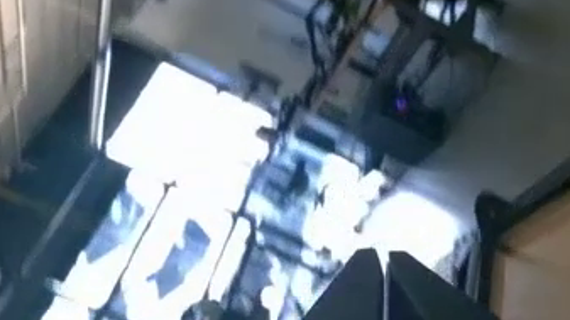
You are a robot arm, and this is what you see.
From the camera, how far is point (75, 307), in centimeters?
Answer:
The depth is 385 centimetres.
Which sits further from the lens, point (391, 288) or point (423, 49)?
Answer:
Point (423, 49) is more distant.
Tell me how far into the scene point (147, 232) sits, measured from the camera. [centimeters]
Answer:
It's about 416 centimetres away.
Report the depth value at point (305, 251). [centimeters]
Answer:
That's 427 centimetres.
Which is further off, point (142, 21) or point (425, 107)?
Answer:
Looks like point (142, 21).
Between point (391, 288) and point (142, 21), how far is it, in centimeters?
Answer:
Roughly 468 centimetres.
